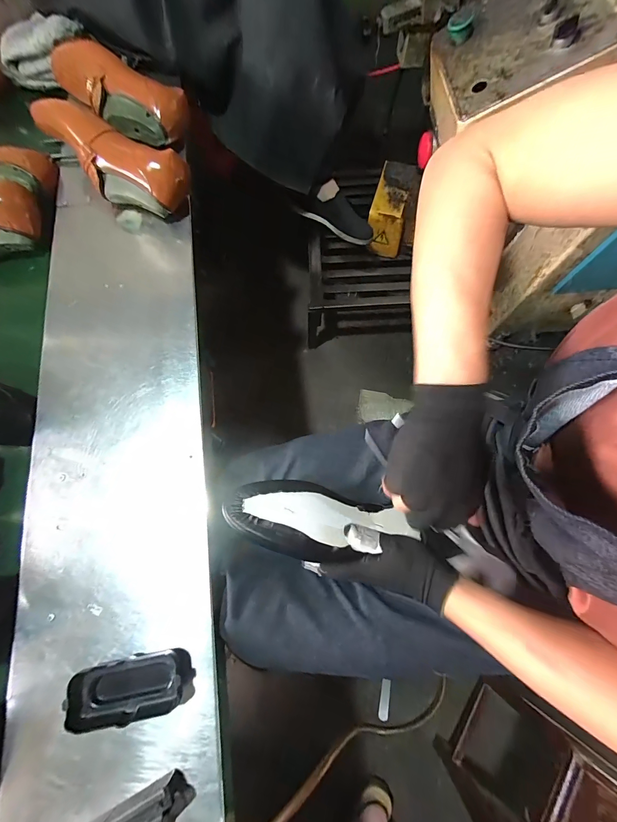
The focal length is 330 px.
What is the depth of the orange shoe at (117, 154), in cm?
51.9
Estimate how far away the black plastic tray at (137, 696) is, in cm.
34.4
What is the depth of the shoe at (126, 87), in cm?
55.2
